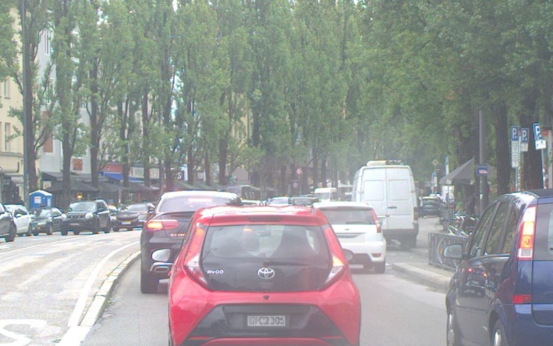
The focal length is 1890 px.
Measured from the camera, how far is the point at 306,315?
1523 cm

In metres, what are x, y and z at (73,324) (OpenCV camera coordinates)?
(-2.43, 1.80, 22.56)

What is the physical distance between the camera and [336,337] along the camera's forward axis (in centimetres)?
1534

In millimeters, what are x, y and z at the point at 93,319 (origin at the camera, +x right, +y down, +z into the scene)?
(-2273, 1806, 23395)

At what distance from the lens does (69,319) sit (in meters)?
23.5

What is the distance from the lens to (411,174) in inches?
2266

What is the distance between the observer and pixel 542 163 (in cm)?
5830

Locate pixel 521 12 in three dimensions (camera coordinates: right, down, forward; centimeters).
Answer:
(674, -438, 5248)

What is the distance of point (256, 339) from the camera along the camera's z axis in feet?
49.7

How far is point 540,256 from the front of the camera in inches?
555

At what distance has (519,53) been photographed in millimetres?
53082

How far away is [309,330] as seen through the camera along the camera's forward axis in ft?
50.3
